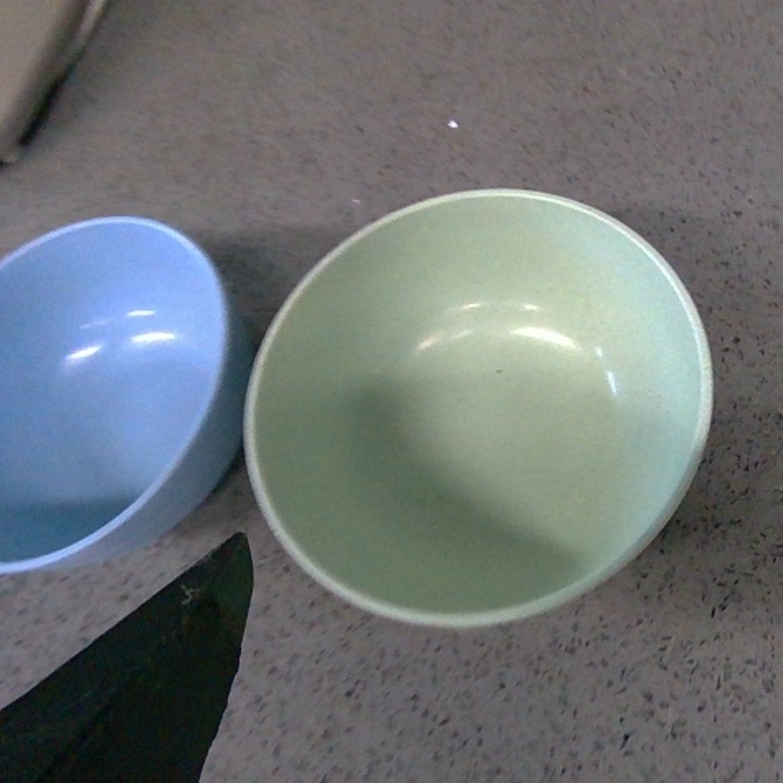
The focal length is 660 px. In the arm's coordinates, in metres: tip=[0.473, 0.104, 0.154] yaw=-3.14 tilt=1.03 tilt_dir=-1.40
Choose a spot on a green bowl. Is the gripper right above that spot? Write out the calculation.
Green bowl: at (479, 395)
Where the gripper would land: (578, 650)
Error right in the picture ≈ -0.028 m
Error up in the picture ≈ 0.086 m
Picture right, in the arm's axes = (cos(yaw), sin(yaw)) = (cos(-3.14), sin(-3.14)) = (-1.000, -0.002)
Picture up, in the arm's axes = (-sin(yaw), cos(yaw)) = (0.002, -1.000)
Move = error right × picture right + error up × picture up = -0.028 × (-1.000, -0.002) + 0.086 × (0.002, -1.000) = (0.028, -0.086) m
Goal = tip + move = (0.473, 0.104) + (0.028, -0.086) = (0.501, 0.018) m
Distance to move = √(0.028² + (-0.086)²) = 0.090 m
Lined up (within 0.02 m)? 0.090 ≥ 0.02, so no
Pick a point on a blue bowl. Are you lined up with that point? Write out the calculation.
Blue bowl: at (86, 370)
Where the gripper would land: (578, 650)
Error right in the picture ≈ -0.196 m
Error up in the picture ≈ 0.112 m
Picture right, in the arm's axes = (cos(yaw), sin(yaw)) = (cos(-3.14), sin(-3.14)) = (-1.000, -0.002)
Picture up, in the arm's axes = (-sin(yaw), cos(yaw)) = (0.002, -1.000)
Move = error right × picture right + error up × picture up = -0.196 × (-1.000, -0.002) + 0.112 × (0.002, -1.000) = (0.196, -0.112) m
Goal = tip + move = (0.473, 0.104) + (0.196, -0.112) = (0.669, -0.008) m
Distance to move = √(0.196² + (-0.112)²) = 0.226 m
Lined up (within 0.02 m)? 0.226 ≥ 0.02, so no
